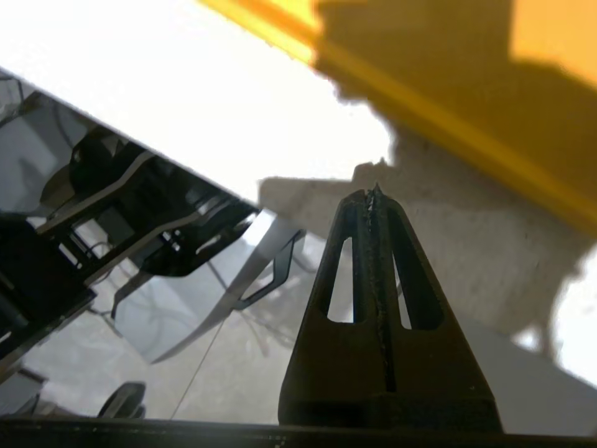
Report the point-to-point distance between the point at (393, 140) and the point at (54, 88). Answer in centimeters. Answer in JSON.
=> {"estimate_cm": 15.1}
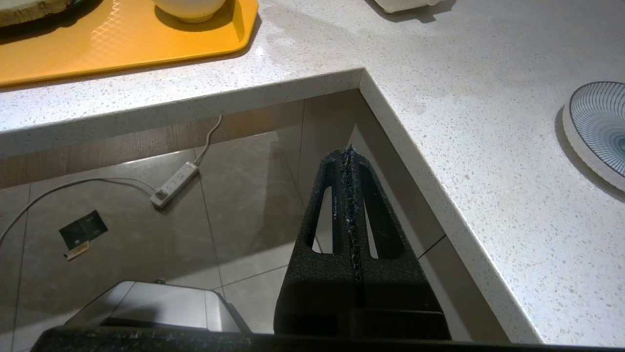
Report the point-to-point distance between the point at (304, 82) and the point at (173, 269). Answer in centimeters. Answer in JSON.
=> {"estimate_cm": 92.3}
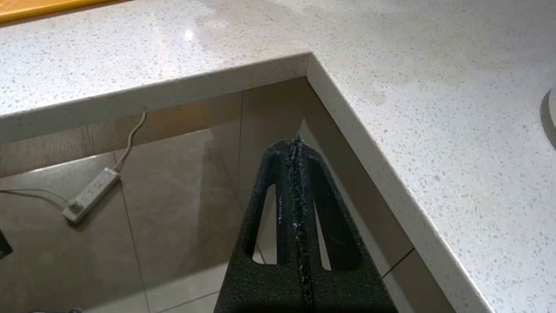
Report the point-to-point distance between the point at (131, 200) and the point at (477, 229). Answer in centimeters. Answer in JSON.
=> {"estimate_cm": 109.9}
